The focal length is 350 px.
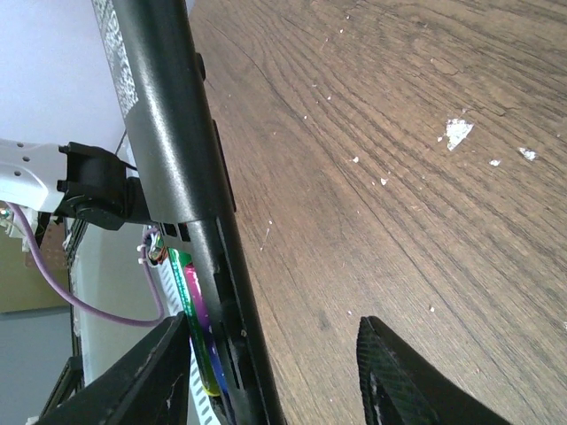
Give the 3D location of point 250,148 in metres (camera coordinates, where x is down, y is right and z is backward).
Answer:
(-0.072, -0.035, -0.386)

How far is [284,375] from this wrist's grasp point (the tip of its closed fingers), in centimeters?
23.5

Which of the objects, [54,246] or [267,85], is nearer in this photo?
[267,85]

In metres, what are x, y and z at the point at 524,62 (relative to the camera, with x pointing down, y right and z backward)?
(-0.087, 0.141, -0.199)

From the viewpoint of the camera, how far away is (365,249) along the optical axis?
0.854 feet

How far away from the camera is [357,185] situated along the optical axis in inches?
10.77

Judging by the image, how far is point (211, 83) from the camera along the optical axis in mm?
473

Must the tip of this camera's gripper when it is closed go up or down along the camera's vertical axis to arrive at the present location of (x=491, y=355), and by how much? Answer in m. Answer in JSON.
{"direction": "down", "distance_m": 0.046}

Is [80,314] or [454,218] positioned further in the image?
[80,314]

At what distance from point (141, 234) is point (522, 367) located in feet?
1.76

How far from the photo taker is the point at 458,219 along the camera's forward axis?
214 millimetres

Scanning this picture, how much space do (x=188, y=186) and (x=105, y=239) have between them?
73.9 centimetres

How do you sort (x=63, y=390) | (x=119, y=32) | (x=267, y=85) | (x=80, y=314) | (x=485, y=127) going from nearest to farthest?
(x=119, y=32), (x=485, y=127), (x=267, y=85), (x=63, y=390), (x=80, y=314)

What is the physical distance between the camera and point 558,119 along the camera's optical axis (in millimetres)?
184

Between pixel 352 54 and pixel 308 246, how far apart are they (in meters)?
0.17

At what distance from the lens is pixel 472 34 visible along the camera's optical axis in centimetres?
22.3

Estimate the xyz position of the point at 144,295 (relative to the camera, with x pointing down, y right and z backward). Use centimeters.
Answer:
(12.9, -21.2, -53.4)

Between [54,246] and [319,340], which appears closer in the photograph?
[319,340]

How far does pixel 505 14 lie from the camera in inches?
8.26

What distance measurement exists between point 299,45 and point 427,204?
0.716 feet

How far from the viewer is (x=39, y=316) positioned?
3238 millimetres

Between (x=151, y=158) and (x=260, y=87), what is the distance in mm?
337

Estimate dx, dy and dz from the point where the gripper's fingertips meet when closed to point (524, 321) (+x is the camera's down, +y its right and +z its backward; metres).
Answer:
(0.024, 0.128, -0.087)

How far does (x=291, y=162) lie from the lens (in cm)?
33.4

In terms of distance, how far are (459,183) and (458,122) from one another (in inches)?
1.59

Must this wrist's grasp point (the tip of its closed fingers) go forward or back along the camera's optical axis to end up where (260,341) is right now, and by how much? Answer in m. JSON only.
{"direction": "back", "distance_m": 0.017}

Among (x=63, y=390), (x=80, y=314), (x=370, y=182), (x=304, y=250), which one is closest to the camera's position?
(x=370, y=182)
